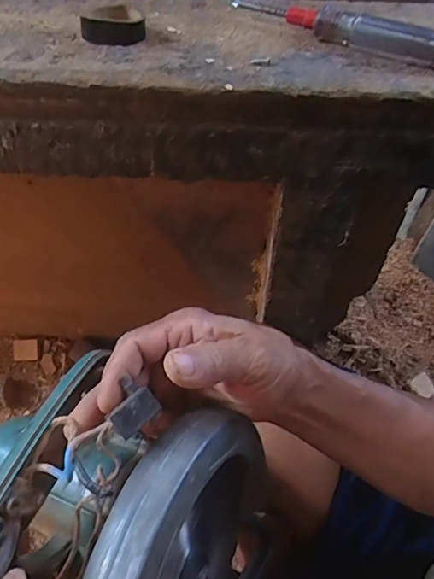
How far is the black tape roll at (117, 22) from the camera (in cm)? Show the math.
Edges: (80, 27), (145, 23)
Physical size ≈ 5.2 cm
Size in the image = √((145 − 80)² + (27 − 23)²) = 65 px
Focal length ≈ 480 px
Depth = focal length × physical size ÷ size in the image = 480 × 5.2 ÷ 65 = 38.4 cm
